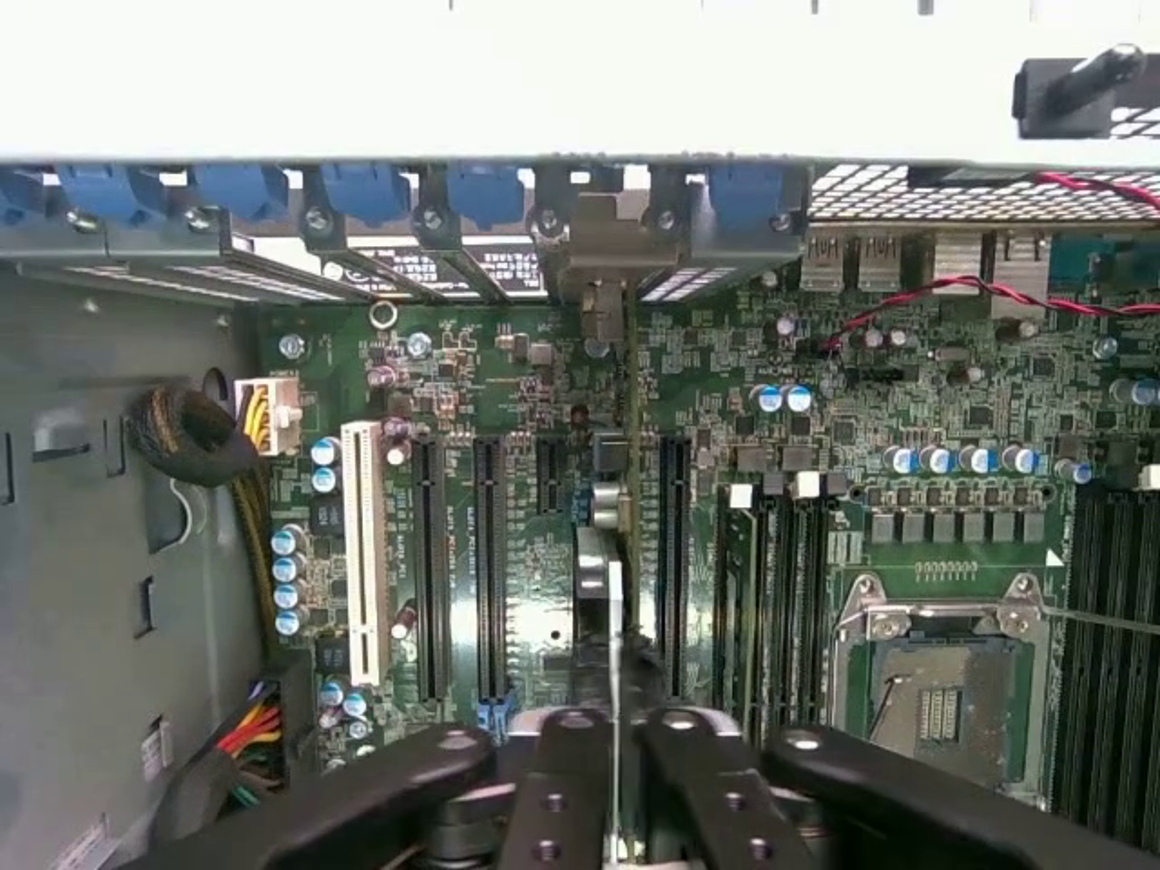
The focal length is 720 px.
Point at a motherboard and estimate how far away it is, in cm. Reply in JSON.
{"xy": [843, 521], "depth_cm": 24.2}
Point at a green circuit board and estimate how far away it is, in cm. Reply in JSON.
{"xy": [504, 372], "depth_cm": 23.6}
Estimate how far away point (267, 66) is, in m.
0.080
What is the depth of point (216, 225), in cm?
12.4
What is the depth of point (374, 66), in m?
0.081
